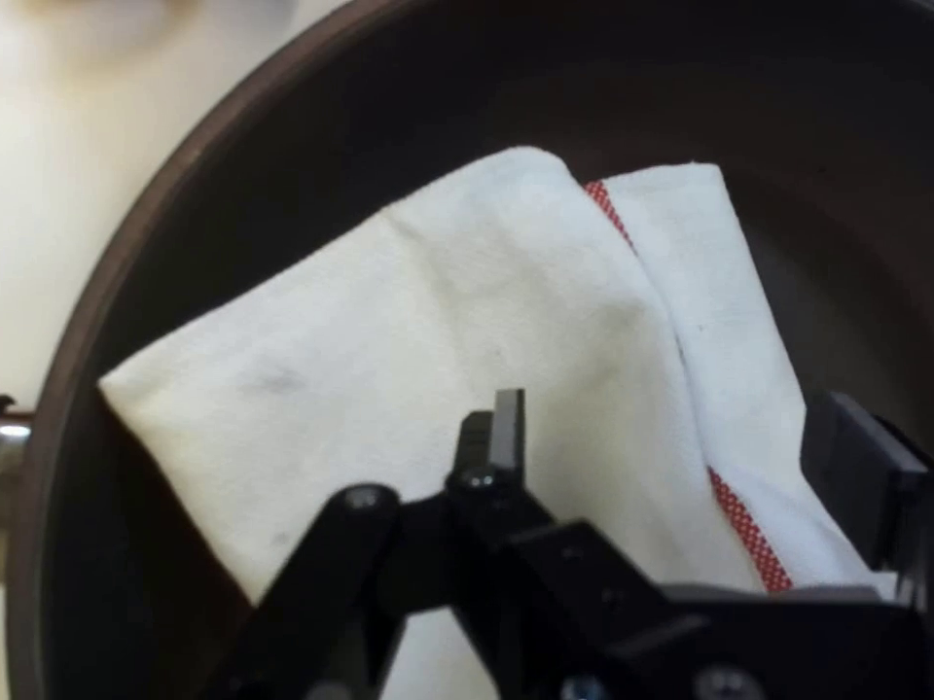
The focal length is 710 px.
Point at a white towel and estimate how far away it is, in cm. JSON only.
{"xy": [486, 293], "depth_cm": 18.4}
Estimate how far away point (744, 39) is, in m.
0.20
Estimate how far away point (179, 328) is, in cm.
17.9
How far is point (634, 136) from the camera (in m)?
0.22
